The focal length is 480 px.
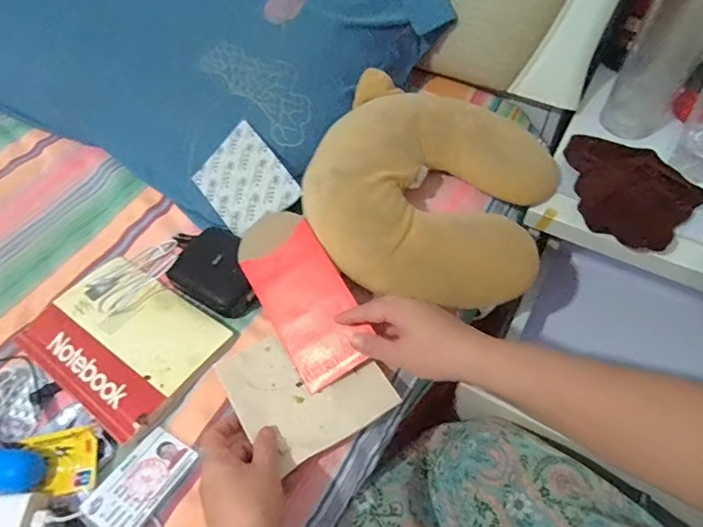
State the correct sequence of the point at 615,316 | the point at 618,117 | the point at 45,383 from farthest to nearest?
the point at 615,316, the point at 618,117, the point at 45,383

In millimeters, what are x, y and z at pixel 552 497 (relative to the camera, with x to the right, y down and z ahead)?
(186, 217, 447)

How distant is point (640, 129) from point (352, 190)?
0.412 metres

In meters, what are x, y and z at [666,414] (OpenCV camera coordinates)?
(0.212, 0.102, 0.323)

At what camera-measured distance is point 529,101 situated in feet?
2.192

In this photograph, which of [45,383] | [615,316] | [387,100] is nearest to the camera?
[45,383]

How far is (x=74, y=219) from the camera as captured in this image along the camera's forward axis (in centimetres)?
62.4

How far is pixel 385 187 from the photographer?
500 millimetres

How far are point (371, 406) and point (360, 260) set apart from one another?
144 mm

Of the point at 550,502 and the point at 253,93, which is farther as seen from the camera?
the point at 253,93

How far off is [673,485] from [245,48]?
0.603m

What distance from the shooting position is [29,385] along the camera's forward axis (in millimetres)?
490

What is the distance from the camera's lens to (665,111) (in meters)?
0.638

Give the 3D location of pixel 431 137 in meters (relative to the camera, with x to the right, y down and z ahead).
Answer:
(0.096, -0.152, 0.573)

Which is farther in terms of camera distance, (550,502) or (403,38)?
(403,38)

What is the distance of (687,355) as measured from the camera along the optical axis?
0.670 metres

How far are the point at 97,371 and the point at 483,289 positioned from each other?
40.3cm

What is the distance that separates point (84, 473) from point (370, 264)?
12.71 inches

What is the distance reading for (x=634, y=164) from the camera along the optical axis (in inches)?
21.49

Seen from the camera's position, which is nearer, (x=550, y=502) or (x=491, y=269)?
(x=550, y=502)

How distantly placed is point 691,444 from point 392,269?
27.1cm

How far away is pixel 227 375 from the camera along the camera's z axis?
0.468m

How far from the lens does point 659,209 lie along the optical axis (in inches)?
21.08
